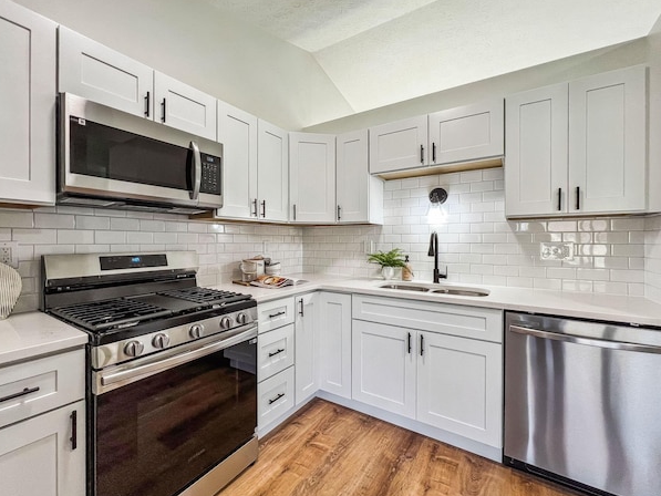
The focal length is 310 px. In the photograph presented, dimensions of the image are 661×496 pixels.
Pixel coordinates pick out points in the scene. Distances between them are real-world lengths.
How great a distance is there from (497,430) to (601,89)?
210 cm

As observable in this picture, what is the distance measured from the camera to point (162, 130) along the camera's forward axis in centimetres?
169

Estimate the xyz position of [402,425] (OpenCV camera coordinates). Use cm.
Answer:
(52, 129, 225)

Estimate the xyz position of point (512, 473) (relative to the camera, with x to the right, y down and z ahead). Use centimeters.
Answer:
(105, 130, 181)

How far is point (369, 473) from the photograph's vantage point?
179 cm

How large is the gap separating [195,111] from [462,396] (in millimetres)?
2456

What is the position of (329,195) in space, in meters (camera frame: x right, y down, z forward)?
(-0.01, -0.48, 2.86)

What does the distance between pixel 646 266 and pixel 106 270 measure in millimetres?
3257

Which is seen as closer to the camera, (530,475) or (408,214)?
(530,475)

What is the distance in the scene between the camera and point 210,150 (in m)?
1.97

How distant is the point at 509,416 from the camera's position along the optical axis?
182 centimetres

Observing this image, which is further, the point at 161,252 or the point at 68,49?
the point at 161,252

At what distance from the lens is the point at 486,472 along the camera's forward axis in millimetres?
1818

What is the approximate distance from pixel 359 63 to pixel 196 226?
2189 mm

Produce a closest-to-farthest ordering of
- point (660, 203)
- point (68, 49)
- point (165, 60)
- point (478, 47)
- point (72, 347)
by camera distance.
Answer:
1. point (72, 347)
2. point (68, 49)
3. point (660, 203)
4. point (165, 60)
5. point (478, 47)

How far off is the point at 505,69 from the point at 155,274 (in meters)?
3.22

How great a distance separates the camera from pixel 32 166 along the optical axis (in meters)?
1.29

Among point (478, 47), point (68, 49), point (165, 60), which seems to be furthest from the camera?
point (478, 47)

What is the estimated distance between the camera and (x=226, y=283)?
2.53 metres

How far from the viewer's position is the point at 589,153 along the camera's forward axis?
6.29 feet

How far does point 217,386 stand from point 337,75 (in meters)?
3.08

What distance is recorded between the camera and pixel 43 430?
3.43 feet
